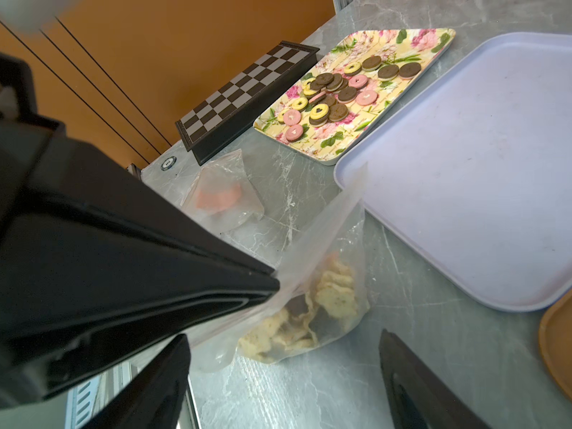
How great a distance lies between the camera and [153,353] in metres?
0.27

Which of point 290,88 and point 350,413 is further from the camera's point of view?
point 290,88

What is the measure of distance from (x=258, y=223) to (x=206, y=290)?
0.26m

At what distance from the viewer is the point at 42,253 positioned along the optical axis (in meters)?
0.04

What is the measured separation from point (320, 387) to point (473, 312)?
0.432ft

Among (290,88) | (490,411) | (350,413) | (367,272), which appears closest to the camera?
(490,411)

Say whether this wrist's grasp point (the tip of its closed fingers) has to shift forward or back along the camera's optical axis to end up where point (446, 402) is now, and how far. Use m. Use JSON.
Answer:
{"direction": "back", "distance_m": 0.033}

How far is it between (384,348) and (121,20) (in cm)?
67.8

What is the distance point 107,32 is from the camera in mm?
476

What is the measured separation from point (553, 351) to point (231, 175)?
1.219 ft

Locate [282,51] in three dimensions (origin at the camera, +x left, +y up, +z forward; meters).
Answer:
(0.007, 0.342, 0.532)

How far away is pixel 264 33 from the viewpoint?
2.057ft

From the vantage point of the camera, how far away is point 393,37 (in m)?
0.43

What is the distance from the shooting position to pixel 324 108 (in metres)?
0.37

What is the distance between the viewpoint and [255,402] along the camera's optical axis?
0.695ft

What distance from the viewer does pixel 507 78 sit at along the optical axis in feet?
0.95

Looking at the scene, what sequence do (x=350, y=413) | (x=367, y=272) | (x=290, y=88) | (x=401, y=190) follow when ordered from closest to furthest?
(x=350, y=413) → (x=367, y=272) → (x=401, y=190) → (x=290, y=88)

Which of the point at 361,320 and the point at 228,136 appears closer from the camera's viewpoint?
the point at 361,320

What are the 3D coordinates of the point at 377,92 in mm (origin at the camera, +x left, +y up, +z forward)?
(-143, 179, 372)

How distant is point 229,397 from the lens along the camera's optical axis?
0.730ft

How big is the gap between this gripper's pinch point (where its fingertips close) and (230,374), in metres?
0.17

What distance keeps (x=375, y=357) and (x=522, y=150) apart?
23.4 centimetres

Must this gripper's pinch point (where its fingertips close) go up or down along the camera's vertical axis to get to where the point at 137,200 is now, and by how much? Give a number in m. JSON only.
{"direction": "up", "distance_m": 0.052}

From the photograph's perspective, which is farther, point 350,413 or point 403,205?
point 403,205

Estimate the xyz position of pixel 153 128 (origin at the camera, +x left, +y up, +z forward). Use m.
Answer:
(0.334, 0.203, 0.602)

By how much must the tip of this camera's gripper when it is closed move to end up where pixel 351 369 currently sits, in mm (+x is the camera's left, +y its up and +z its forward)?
(-53, -68, 101)

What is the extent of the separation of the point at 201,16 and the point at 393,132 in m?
0.52
